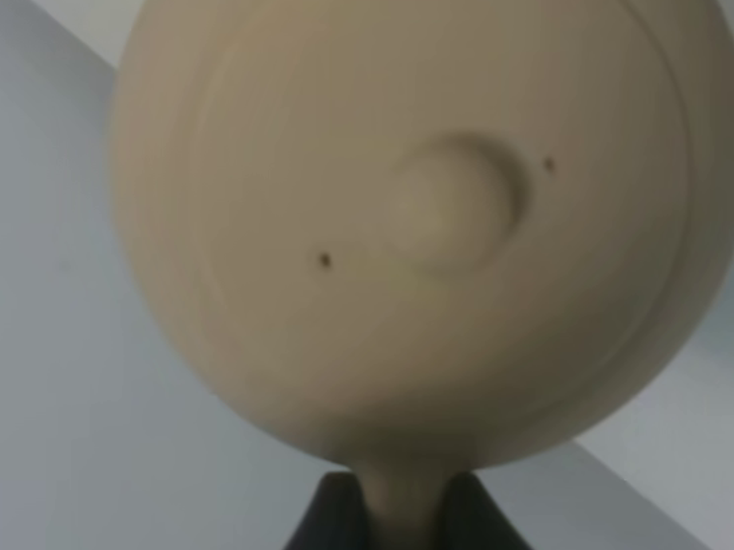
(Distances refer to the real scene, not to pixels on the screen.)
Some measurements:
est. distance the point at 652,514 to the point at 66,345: 0.275 m.
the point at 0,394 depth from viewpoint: 0.363 m.
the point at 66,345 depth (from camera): 0.372 m.
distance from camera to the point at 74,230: 0.382 m.
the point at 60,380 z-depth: 0.369 m.
